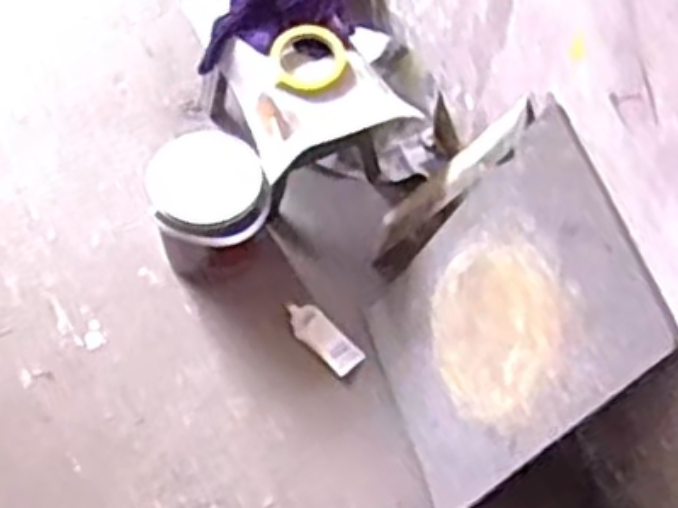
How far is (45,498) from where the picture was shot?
135.5cm

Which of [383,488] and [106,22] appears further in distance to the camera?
[106,22]

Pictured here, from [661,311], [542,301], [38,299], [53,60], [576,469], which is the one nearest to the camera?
[661,311]

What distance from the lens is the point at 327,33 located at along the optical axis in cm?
142.2

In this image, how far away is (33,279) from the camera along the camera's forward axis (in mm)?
1509

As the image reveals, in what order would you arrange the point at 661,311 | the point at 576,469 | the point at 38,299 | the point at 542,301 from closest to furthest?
the point at 661,311 < the point at 542,301 < the point at 576,469 < the point at 38,299

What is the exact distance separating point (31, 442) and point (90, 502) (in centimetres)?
12.1

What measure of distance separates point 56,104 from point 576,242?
93.2 centimetres

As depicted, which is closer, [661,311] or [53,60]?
[661,311]

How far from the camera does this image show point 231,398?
1.429 meters

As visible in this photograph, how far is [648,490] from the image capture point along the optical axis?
47.94 inches

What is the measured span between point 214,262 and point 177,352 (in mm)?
136

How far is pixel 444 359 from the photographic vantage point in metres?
1.338

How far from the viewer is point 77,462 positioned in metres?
1.382

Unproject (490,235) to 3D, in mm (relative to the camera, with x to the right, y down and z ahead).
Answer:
(180, -22, 1274)

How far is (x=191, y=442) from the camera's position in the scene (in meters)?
1.396

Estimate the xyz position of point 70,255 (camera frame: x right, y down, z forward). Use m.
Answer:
(-0.398, 0.003, 1.534)

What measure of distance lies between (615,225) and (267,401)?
54.5 centimetres

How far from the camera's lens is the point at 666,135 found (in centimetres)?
98.2

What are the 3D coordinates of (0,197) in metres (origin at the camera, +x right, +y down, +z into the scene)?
(-0.525, -0.087, 1.596)

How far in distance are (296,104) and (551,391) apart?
0.505m

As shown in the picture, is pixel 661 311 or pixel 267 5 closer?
pixel 661 311

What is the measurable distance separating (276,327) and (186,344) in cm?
12.9
